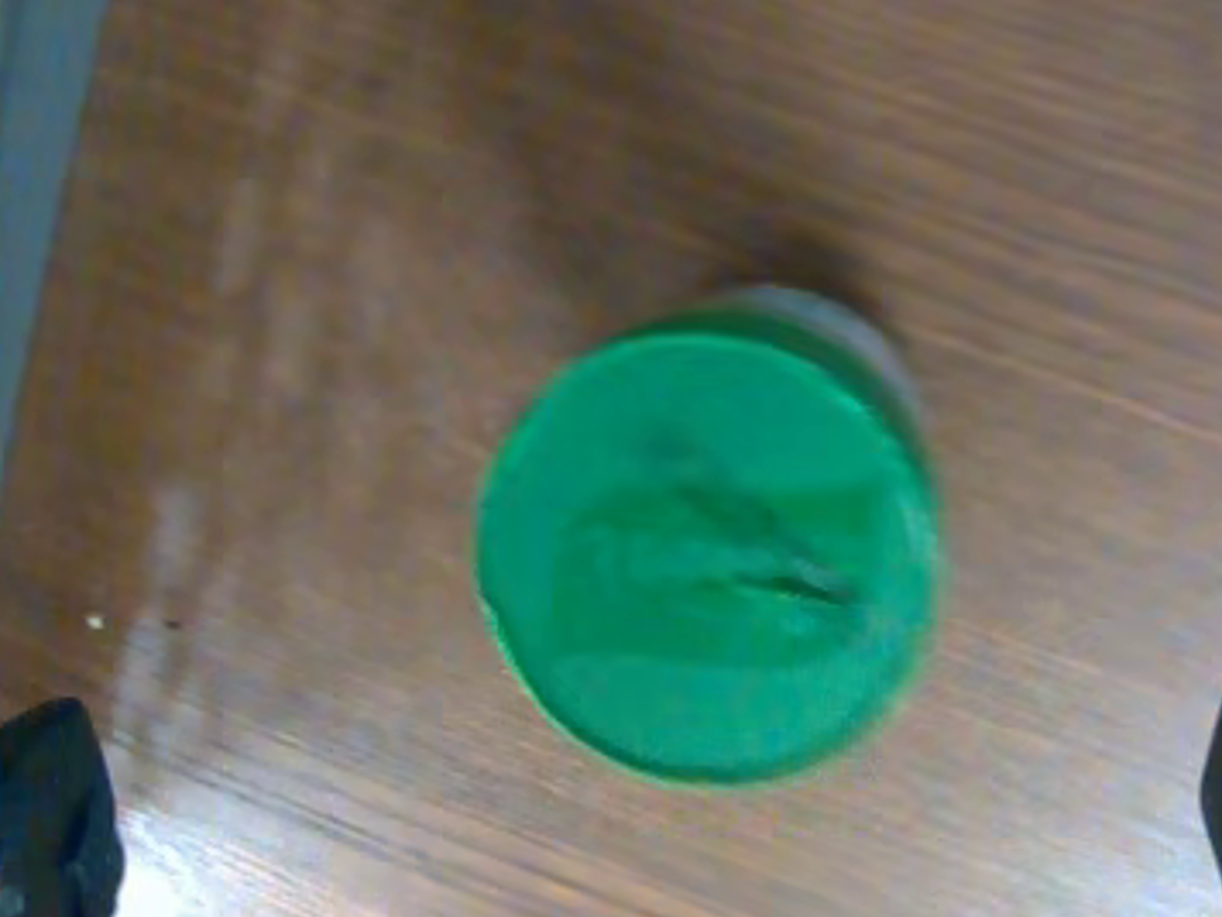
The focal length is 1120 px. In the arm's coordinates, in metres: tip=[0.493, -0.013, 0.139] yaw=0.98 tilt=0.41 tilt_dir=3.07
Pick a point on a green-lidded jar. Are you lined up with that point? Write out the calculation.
Green-lidded jar: at (712, 561)
Spot straight below the gripper: (749, 561)
Offset right in the picture ~ -0.005 m
Offset up in the picture ~ 0.000 m
Picture right, in the arm's axes = (cos(yaw), sin(yaw)) = (cos(0.98), sin(0.98)) = (0.557, 0.830)
Picture up, in the arm's axes = (-sin(yaw), cos(yaw)) = (-0.830, 0.557)
Move = offset right * picture right + offset up * picture up = -0.005 * (0.557, 0.830) + 0.000 * (-0.830, 0.557) = (-0.003, -0.004) m
New position = tip + move = (0.493, -0.013) + (-0.003, -0.004) = (0.490, -0.017) m
Length of the move = sqrt((-0.003)**2 + (-0.004)**2) = 0.005 m
Lined up (within 0.02 m)? 0.005 < 0.02, so yes
